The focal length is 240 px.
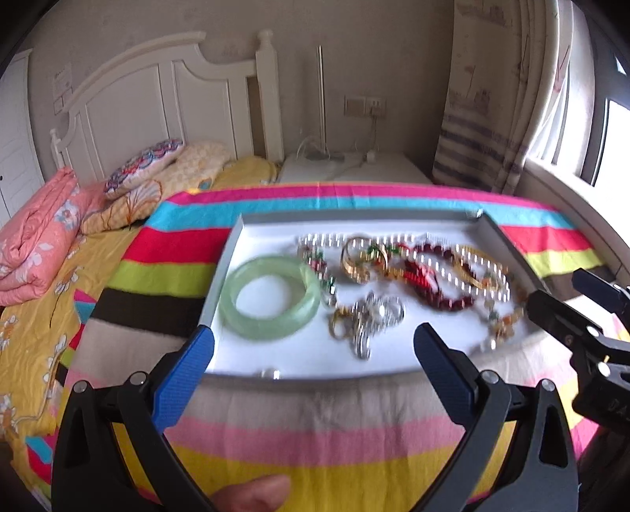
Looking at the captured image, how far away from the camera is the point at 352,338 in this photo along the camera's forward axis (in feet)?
0.543

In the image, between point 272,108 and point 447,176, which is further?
point 272,108

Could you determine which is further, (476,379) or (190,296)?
(190,296)

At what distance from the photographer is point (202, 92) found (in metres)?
0.746

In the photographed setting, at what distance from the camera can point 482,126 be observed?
1.808 feet

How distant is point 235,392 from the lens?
0.138m

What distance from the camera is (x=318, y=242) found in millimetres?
228

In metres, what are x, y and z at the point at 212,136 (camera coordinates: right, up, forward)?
(-0.435, 0.529, 0.882)

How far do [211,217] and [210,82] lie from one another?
0.827 metres

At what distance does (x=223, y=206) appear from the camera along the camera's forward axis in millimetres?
326

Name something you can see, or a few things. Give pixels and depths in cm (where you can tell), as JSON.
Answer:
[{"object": "red bead bracelet", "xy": [445, 283]}, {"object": "pink quilt", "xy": [36, 240]}, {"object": "shallow grey tray", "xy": [236, 243], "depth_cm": 22.7}, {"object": "green jade bangle", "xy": [270, 301]}, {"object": "silver pearl brooch", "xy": [374, 315], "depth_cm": 16.7}]

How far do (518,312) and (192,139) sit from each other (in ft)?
3.849

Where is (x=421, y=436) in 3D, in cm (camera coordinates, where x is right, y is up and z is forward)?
(6.6, -10.9, 10.9)

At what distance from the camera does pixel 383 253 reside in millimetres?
212

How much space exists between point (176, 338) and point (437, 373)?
186 millimetres

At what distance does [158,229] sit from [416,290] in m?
0.325

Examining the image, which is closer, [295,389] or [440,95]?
[295,389]

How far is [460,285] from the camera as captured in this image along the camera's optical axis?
17.9 centimetres
